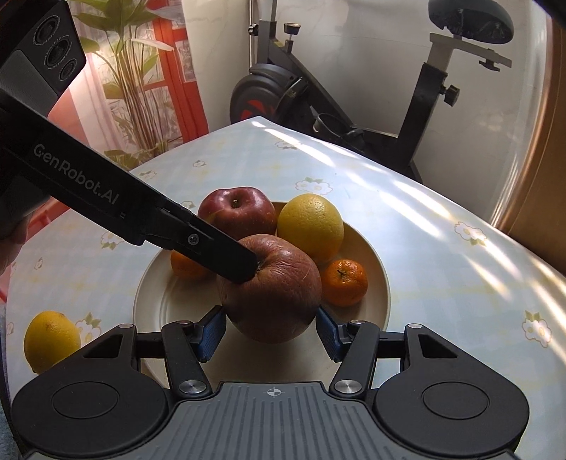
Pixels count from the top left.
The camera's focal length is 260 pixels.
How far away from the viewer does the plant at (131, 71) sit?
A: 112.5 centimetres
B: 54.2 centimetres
B
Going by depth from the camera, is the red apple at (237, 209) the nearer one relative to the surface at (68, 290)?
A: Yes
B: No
A
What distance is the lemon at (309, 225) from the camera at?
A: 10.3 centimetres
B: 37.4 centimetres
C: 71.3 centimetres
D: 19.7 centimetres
D
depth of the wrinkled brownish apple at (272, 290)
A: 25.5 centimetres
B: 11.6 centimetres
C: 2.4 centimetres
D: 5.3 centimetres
B
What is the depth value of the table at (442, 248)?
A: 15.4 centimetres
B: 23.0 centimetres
B
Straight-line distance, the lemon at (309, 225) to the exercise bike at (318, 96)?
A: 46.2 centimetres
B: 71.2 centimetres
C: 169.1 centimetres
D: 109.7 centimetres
B
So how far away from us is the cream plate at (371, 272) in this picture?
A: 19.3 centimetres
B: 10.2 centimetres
A
